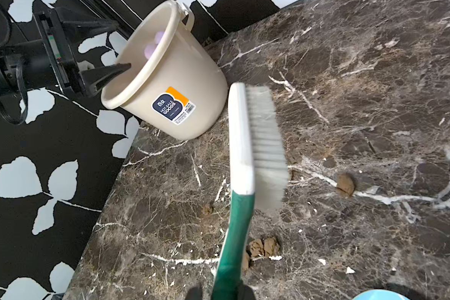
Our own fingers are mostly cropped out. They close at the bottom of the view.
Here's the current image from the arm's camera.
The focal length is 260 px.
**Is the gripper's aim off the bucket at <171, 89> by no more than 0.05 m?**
no

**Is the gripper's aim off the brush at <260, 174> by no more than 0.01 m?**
no

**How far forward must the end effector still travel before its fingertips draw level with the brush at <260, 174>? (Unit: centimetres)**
4.0

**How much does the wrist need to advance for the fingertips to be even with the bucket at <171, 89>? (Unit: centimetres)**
36.6

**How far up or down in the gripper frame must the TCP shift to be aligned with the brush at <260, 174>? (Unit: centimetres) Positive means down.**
-2.5

